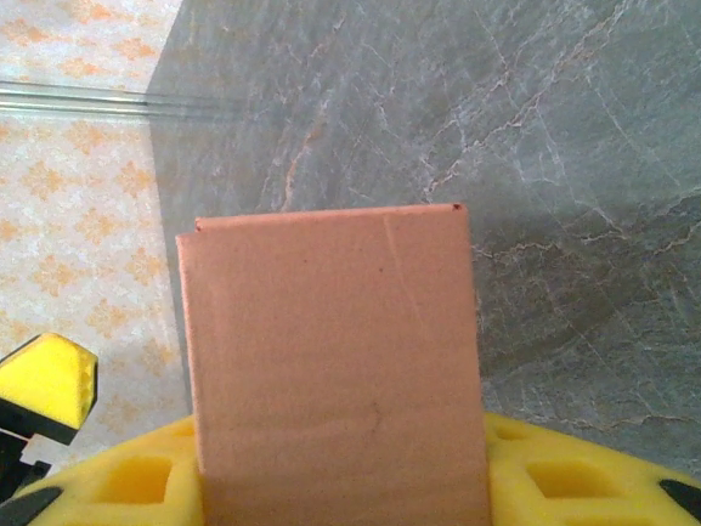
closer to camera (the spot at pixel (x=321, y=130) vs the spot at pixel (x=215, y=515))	the spot at pixel (x=215, y=515)
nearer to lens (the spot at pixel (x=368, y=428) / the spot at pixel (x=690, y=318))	the spot at pixel (x=368, y=428)
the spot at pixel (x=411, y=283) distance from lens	66 mm
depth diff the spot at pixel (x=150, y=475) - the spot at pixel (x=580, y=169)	-97 mm
